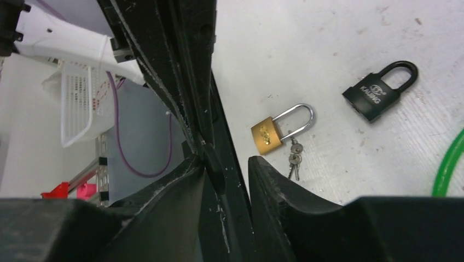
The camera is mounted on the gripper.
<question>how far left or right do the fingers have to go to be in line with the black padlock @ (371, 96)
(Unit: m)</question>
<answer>0.19 m right.</answer>
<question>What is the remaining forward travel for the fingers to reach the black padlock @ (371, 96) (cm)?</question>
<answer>About 16 cm.</answer>
